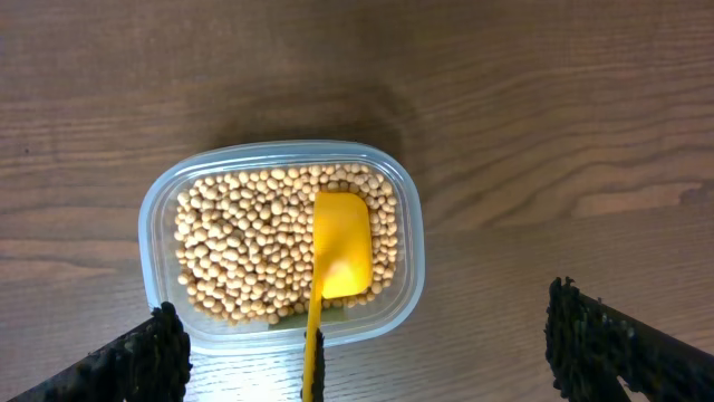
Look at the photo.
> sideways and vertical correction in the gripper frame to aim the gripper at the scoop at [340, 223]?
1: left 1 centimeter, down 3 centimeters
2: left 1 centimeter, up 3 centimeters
1
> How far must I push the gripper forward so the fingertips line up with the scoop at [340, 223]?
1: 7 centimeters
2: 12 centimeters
2
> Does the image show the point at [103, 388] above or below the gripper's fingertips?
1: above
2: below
2
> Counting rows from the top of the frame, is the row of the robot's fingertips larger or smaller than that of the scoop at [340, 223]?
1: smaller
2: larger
2
